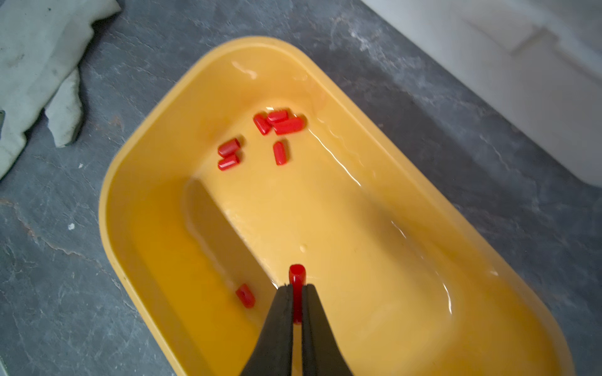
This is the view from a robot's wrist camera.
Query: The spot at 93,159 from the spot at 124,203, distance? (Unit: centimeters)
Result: 12.4 centimeters
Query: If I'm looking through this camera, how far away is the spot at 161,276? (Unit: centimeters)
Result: 14.3 centimeters
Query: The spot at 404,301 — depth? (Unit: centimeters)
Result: 15.7 centimeters
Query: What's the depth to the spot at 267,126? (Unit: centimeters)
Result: 17.5 centimeters
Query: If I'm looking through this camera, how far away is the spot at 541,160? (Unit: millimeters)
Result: 149 millimeters
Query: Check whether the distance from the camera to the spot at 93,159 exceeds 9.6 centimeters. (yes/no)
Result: yes
